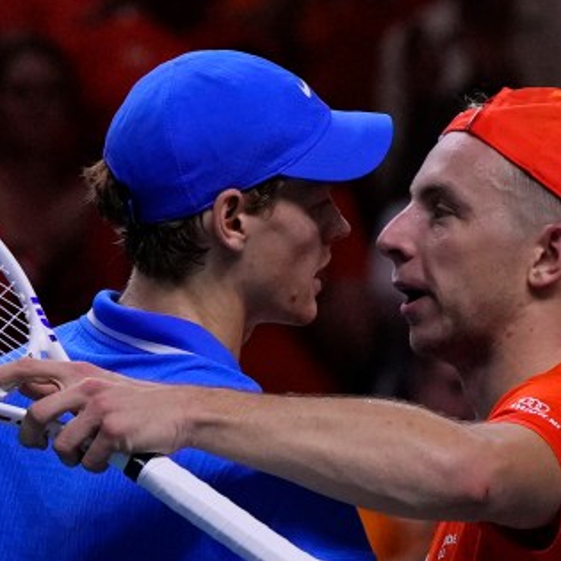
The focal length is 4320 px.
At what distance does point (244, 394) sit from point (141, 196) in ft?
1.65

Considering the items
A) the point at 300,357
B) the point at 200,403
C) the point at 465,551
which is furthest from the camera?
the point at 300,357

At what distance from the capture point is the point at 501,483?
18.0ft

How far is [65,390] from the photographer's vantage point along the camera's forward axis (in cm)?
518

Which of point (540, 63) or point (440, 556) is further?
point (540, 63)

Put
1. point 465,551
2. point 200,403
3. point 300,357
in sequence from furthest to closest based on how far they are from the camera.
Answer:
point 300,357 → point 465,551 → point 200,403

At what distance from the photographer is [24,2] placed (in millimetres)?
14497

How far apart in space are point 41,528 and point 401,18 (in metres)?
10.1

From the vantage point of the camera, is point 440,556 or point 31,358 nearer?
point 31,358

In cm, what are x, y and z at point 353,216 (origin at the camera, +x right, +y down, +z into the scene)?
(23, -21, 1381)

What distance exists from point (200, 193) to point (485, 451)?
0.53 metres

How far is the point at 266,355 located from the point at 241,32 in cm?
194

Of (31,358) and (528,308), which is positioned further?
(528,308)

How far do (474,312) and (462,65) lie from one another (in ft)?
26.0

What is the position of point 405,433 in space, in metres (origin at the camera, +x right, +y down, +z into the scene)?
(0.16, 0.19, 5.45)

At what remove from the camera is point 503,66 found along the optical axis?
14.1 m

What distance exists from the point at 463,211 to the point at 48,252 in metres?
5.80

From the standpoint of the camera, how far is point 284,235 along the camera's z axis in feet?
19.1

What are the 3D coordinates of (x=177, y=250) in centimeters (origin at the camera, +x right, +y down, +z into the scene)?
(-14, -4, 574)

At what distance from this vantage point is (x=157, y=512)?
542 centimetres

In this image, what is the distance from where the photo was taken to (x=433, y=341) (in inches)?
254

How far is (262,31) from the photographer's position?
1498 cm

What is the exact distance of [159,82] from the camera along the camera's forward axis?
228 inches
